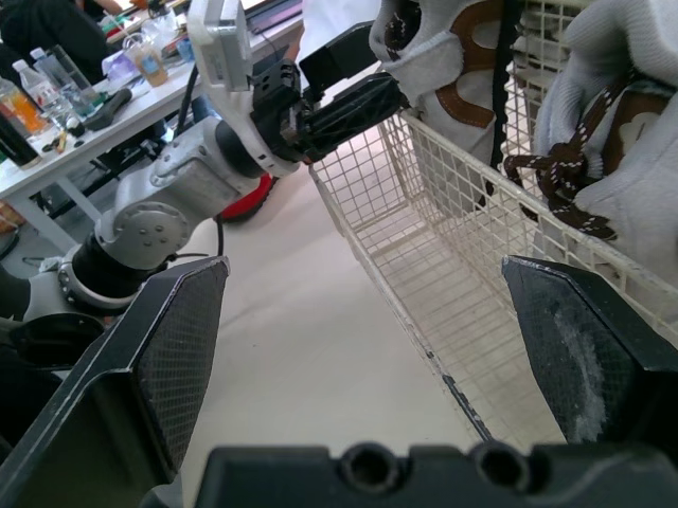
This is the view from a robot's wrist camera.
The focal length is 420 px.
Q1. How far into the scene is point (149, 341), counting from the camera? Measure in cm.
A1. 6.3 cm

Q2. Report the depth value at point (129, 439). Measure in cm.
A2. 6.2 cm

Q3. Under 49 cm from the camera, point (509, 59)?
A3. yes

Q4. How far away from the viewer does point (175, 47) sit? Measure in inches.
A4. 50.2 in

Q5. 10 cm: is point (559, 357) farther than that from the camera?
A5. no

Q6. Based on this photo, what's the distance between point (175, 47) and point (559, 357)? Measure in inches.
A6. 58.1 in

